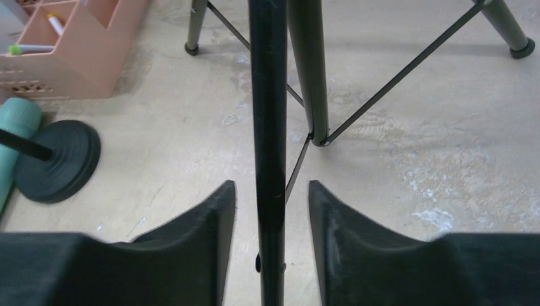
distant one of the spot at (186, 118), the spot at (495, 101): spot at (186, 118)
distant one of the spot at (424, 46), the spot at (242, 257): spot at (424, 46)
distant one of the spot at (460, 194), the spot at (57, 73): spot at (57, 73)
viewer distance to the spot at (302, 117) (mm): 312
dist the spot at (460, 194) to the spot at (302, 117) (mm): 171
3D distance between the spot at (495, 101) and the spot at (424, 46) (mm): 96
